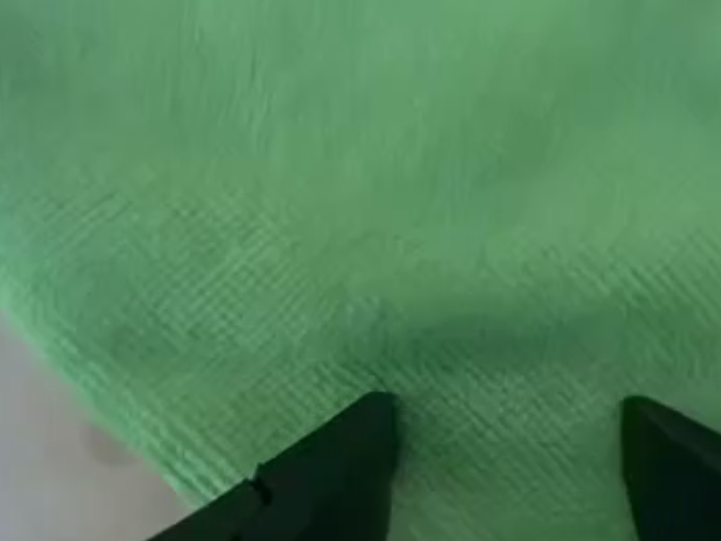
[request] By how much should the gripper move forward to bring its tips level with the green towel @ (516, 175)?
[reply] 0.014 meters
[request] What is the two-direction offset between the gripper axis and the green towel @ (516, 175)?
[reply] 0.001 meters right, 0.038 meters up
